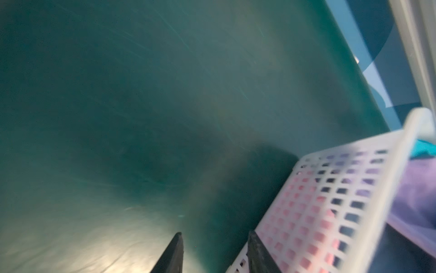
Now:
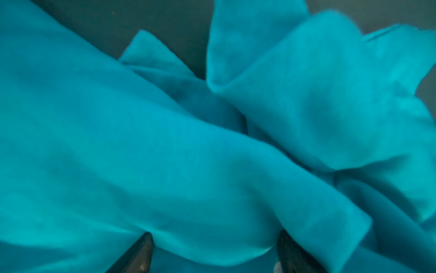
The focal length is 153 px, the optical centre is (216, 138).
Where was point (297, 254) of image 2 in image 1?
on the gripper
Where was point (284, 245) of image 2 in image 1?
on the gripper
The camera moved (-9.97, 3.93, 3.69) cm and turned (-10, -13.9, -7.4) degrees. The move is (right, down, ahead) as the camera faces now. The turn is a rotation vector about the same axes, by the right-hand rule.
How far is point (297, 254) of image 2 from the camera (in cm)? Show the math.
Same point in image 1: it moves with the camera, so can't triangulate
Estimated depth ≈ 7.0 cm
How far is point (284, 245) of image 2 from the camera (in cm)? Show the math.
Same point in image 1: it moves with the camera, so can't triangulate
Estimated depth ≈ 8.1 cm
